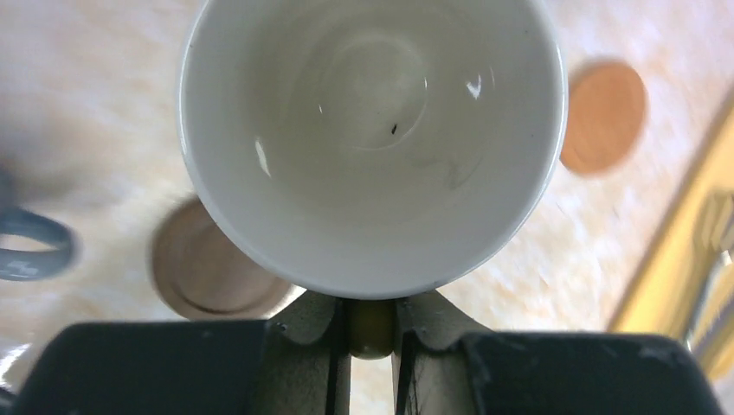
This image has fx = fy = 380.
The brown coaster at (203, 272) is how far from the spot at (286, 347)?
[1] 0.372 m
[2] 0.652 m
[3] 0.212 m
=> [3]
Between the spot at (215, 147) and the spot at (76, 300), what's the distance?
[1] 0.747 m
[2] 0.390 m
[3] 0.204 m
[4] 0.106 m
=> [3]
What's the range from the camera to the brown coaster at (203, 272)?
[1] 0.092 m
[2] 0.146 m
[3] 0.369 m
[4] 0.232 m
=> [4]
